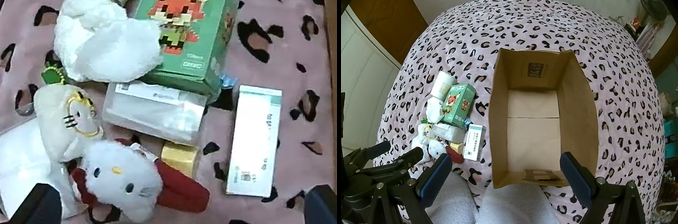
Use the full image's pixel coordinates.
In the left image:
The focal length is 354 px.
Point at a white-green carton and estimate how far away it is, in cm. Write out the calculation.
Location: (254, 140)
Edge pixels: (247, 196), (261, 88)
Size in the image = sqrt((261 - 247)**2 + (196 - 88)**2) = 109 px
Real size ~ 9.1 cm
Distance = focal length * real size / size in the image = 354 * 9.1 / 109 = 29.6 cm
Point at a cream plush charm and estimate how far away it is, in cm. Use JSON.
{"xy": [68, 117], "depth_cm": 27.0}
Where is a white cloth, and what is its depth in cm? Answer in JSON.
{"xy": [105, 43], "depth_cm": 26.8}
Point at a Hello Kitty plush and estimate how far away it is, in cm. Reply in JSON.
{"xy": [125, 180], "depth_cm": 26.7}
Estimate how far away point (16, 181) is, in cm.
27.3
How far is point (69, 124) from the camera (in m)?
0.27
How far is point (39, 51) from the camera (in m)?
0.33
